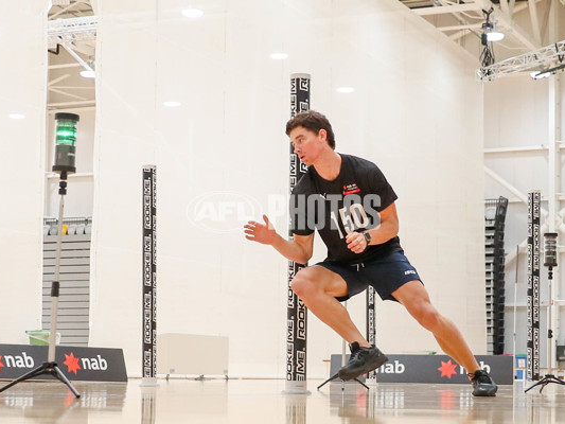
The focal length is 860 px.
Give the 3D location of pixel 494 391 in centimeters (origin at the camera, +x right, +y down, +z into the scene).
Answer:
(116, 98, 468)

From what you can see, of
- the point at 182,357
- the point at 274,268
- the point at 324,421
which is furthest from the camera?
the point at 274,268

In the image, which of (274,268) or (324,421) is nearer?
(324,421)

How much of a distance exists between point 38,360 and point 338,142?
681cm

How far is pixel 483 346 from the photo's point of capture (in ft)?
58.3

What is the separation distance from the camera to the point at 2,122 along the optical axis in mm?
9744

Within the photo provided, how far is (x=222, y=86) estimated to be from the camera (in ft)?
38.0

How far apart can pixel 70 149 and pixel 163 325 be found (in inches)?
239

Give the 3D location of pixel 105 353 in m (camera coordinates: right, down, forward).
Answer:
(-1.72, 1.37, 8.33)

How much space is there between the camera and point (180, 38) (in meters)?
11.2

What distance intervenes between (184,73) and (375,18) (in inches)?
188

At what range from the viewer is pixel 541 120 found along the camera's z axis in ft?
67.6

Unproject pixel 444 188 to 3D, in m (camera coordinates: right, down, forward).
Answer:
(3.15, -0.46, 16.66)

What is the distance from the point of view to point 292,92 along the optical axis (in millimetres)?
6238

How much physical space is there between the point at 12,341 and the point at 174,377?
6.82ft

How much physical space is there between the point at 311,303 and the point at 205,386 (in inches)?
130

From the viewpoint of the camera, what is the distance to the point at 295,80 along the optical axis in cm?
620

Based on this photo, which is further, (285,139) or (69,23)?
(69,23)

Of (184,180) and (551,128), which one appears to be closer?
(184,180)

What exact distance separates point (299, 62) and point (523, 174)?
9.79 metres

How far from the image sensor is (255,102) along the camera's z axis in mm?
11993

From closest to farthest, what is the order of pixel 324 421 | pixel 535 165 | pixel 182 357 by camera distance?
pixel 324 421, pixel 182 357, pixel 535 165

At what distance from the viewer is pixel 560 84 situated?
2051cm
